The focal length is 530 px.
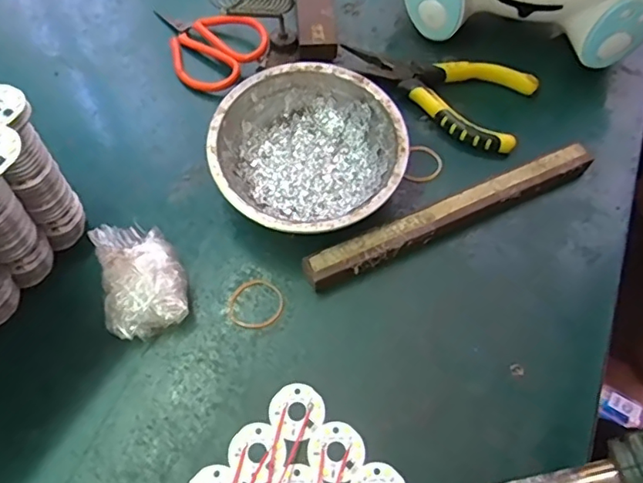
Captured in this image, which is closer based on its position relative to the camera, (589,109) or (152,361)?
(152,361)

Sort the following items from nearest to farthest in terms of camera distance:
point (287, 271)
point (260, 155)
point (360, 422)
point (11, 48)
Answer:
point (360, 422)
point (287, 271)
point (260, 155)
point (11, 48)

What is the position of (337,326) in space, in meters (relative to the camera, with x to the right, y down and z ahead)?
(0.010, 0.053, 0.327)

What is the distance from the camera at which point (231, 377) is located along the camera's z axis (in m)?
0.313

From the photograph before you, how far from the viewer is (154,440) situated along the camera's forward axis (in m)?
0.295

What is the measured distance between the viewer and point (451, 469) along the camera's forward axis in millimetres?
289

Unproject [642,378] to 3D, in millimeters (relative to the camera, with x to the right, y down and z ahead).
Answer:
(597, 254, 984)

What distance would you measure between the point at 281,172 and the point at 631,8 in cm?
28.1

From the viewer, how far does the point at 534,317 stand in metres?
0.334

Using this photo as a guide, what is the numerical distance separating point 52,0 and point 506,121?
406 millimetres

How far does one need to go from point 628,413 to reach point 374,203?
0.857 meters

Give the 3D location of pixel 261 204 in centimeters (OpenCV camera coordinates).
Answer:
(-4.1, -2.5, 36.1)

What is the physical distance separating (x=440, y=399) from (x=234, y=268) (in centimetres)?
15.2

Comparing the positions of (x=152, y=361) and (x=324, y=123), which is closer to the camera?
(x=152, y=361)

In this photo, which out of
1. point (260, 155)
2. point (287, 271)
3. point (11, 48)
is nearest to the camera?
point (287, 271)

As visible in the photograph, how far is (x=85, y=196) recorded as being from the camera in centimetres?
37.2

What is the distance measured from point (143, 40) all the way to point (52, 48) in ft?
0.247

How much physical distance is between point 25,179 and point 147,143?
10.9 centimetres

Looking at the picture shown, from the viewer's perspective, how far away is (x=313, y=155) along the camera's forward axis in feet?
1.249

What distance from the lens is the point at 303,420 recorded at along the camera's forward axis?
0.986 feet

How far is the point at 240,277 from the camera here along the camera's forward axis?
0.344 m

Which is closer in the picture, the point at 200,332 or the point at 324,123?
the point at 200,332

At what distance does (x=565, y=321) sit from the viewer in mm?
332
